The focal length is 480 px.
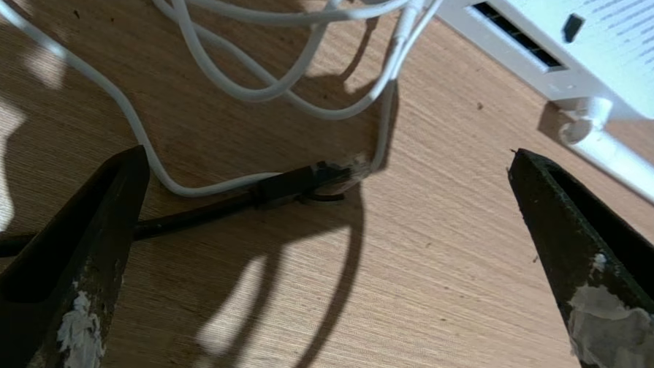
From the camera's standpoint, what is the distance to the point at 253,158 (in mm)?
165

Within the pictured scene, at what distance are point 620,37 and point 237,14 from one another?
0.160 meters

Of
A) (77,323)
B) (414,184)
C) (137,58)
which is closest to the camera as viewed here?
(77,323)

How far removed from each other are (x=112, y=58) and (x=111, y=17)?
0.012 meters

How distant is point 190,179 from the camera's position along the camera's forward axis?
15.5cm

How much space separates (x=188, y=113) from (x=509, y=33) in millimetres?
135

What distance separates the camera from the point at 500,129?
22.7 centimetres

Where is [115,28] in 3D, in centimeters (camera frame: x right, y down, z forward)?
(-6.5, -4.8, 14.0)

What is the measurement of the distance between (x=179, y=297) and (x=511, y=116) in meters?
0.170

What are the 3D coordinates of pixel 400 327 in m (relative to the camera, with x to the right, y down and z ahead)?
(0.032, 0.063, 0.210)

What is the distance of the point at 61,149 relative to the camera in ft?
0.441

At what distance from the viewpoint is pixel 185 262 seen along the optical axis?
0.159 meters

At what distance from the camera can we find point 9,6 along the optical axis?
12.4 centimetres

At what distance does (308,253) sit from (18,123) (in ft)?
0.351

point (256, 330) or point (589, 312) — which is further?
point (256, 330)

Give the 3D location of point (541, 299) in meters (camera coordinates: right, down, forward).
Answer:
(0.111, 0.060, 0.254)

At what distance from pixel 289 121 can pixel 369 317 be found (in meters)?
0.090

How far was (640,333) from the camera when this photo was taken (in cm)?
7.7

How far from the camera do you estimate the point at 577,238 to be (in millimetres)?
94

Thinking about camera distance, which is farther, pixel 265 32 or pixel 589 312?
pixel 265 32

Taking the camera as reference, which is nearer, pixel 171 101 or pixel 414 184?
pixel 171 101

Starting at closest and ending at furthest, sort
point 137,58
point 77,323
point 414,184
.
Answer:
point 77,323, point 137,58, point 414,184

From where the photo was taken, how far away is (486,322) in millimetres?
236
